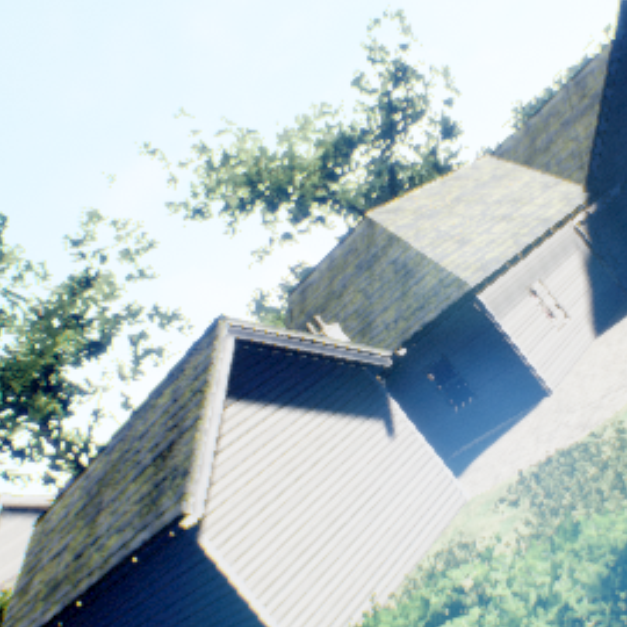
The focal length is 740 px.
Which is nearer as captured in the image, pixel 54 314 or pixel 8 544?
pixel 54 314

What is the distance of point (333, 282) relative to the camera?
88.7 feet

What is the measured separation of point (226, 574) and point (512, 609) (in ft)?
27.6

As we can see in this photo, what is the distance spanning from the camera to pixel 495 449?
17.6 meters

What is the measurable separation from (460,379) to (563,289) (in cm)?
426

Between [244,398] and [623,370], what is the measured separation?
796 centimetres

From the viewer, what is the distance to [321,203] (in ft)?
168

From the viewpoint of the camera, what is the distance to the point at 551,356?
19.4m

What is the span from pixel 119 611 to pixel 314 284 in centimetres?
1585

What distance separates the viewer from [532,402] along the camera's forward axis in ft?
62.6

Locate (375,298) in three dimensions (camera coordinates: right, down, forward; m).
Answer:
(2.08, -0.45, 23.49)

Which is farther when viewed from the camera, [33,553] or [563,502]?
[33,553]

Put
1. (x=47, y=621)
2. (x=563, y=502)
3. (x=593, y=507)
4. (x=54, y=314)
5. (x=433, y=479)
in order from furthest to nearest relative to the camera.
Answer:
(x=54, y=314)
(x=47, y=621)
(x=433, y=479)
(x=563, y=502)
(x=593, y=507)

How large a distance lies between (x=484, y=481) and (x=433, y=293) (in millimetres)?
6379

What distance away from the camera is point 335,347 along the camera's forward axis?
48.4 ft

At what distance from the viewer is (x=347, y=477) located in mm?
13960

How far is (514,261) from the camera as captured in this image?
784 inches

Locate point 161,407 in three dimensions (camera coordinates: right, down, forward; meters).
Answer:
(-2.71, 1.81, 14.90)

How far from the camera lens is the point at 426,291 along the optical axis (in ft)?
68.0

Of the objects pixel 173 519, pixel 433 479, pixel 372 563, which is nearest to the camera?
pixel 173 519

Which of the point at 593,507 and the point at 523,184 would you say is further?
the point at 523,184

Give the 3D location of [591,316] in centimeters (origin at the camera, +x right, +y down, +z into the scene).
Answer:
(851, 10, 2150)

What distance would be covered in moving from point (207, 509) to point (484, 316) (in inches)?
370
